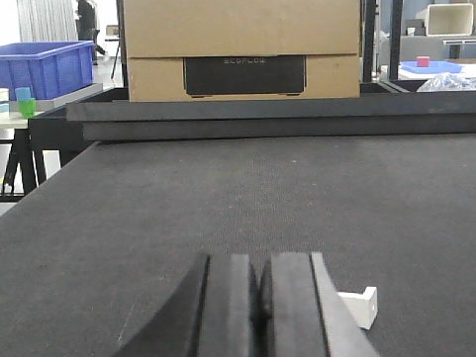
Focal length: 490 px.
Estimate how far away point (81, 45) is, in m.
1.77
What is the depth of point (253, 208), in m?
0.62
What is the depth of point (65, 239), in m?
0.55
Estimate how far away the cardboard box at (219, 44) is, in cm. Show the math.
Real size ≈ 45.3 cm
Edges: (127, 46), (358, 41)
Size in pixels = √((358 − 127)² + (46 − 41)²) = 231 px
Distance = focal length × real size ÷ size in pixels = 490 × 45.3 ÷ 231 = 96.1 cm
